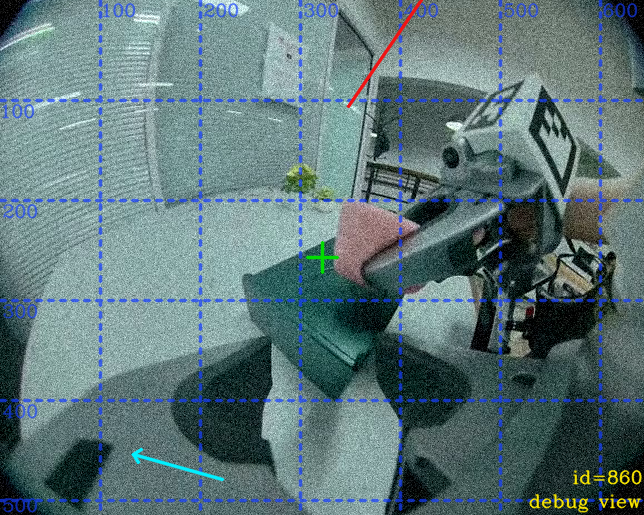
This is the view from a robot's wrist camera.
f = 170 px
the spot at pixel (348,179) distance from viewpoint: 191.5cm
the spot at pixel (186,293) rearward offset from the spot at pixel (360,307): 6.3cm
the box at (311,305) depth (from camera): 14.8cm
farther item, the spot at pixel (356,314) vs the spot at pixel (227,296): the spot at pixel (227,296)
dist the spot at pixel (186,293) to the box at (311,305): 21.1cm
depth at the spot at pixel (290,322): 12.8cm
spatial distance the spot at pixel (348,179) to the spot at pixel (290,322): 207.7cm
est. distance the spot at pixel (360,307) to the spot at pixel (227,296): 19.1cm
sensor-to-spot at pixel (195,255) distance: 29.5cm
